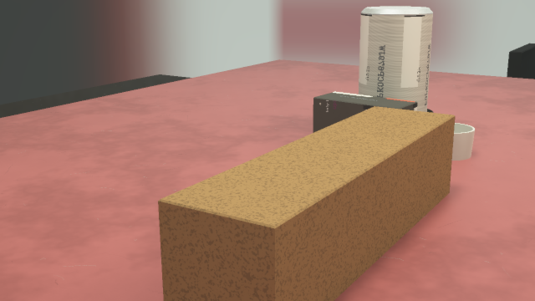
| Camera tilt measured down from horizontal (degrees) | 16° |
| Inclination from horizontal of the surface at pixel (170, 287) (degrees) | 90° |
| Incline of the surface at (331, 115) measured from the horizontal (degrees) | 90° |
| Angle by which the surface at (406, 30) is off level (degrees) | 90° |
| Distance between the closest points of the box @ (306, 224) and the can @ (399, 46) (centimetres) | 11.6 centimeters |
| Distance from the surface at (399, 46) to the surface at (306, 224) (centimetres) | 34.0 centimeters |
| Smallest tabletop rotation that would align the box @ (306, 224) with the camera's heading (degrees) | 33° |
